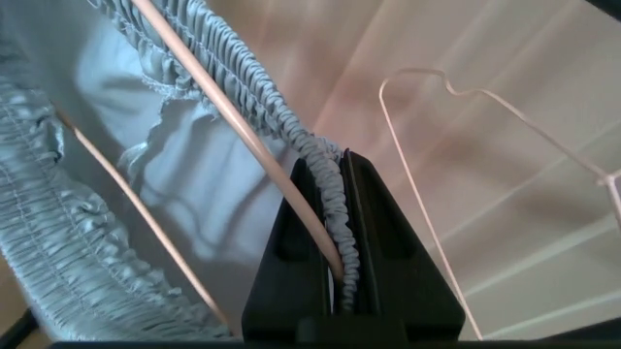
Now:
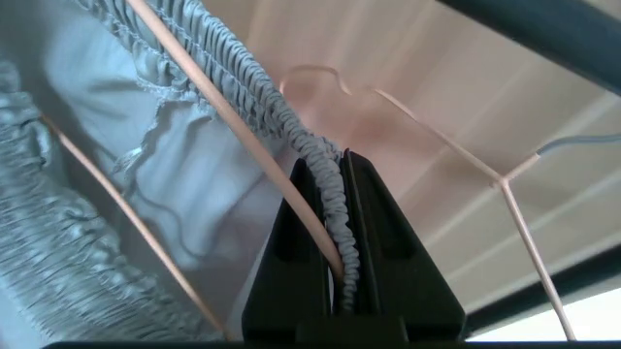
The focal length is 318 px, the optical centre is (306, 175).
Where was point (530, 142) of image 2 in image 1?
out of view
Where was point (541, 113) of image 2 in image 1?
out of view
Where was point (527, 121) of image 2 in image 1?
out of view
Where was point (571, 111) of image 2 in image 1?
out of view
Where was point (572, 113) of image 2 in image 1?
out of view
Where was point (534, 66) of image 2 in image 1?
out of view
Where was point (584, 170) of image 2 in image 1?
out of view
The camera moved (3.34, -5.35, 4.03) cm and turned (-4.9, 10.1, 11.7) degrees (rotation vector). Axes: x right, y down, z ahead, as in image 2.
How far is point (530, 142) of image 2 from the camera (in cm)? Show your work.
Same point in image 1: out of view, so can't triangulate
Depth ≈ 56.8 cm
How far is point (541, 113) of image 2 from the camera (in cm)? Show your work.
Same point in image 1: out of view, so can't triangulate
Depth ≈ 51.6 cm
